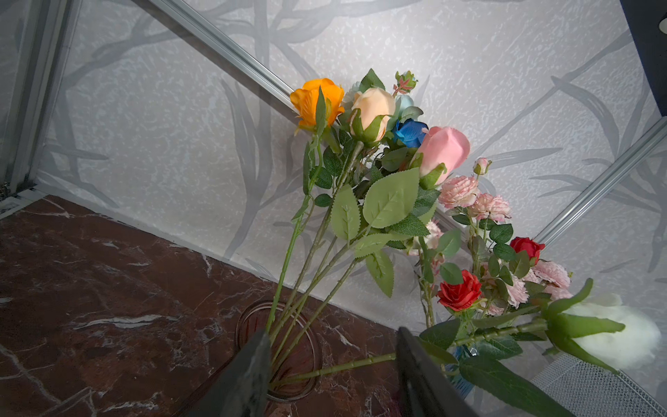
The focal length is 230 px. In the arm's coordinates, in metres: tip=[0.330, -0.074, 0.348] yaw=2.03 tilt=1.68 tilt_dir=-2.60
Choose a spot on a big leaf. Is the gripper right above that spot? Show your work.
Big leaf: at (392, 193)
Spot straight below the gripper: below the image
Offset right in the image ≈ 0.044 m
Offset up in the image ≈ 0.157 m
Image right, in the arm's axes = (cos(yaw), sin(yaw)) = (cos(2.03), sin(2.03)) = (-0.443, 0.896)
Image up, in the arm's axes = (-sin(yaw), cos(yaw)) = (-0.896, -0.443)
Move = offset right * image right + offset up * image up = 0.044 * (-0.443, 0.896) + 0.157 * (-0.896, -0.443) = (-0.160, -0.030) m
Target = tip + move = (0.330, -0.074) + (-0.160, -0.030) = (0.170, -0.104) m
Distance to move = sqrt((-0.160)^2 + (-0.030)^2) = 0.163 m
Lined up (within 0.02 m)? 0.163 >= 0.02, so no
